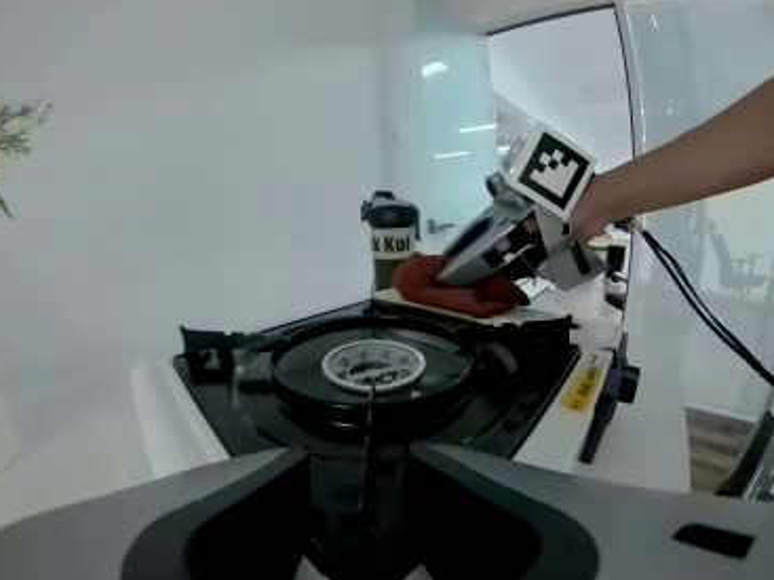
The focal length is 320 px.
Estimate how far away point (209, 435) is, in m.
0.13
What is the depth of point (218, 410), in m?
0.14
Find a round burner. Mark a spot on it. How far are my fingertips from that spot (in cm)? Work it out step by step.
Where the fingertips would meet: pixel (378, 436), depth ~ 11.0 cm
Round burner: pixel (374, 368), depth ~ 17.5 cm
Ahead = object depth - fingertip depth = 17.5 - 11.0 = 6.5 cm
Right of the fingertips ~ 0.2 cm
Down from the fingertips ~ -1.0 cm
Total distance = sqrt(ahead**2 + right**2 + down**2) = sqrt(6.5**2 + 0.2**2 + (-1.0)**2) = 6.6 cm
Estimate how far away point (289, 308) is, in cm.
109.8
